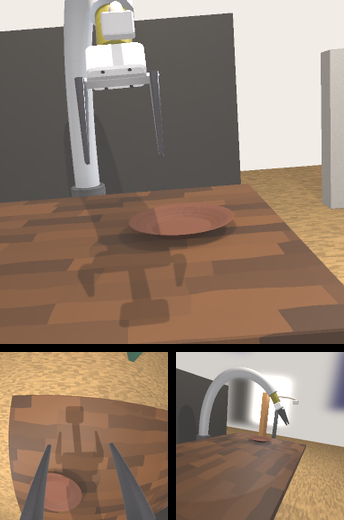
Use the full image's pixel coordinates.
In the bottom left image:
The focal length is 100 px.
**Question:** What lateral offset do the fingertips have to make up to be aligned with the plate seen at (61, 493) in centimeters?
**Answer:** 6 cm to the left

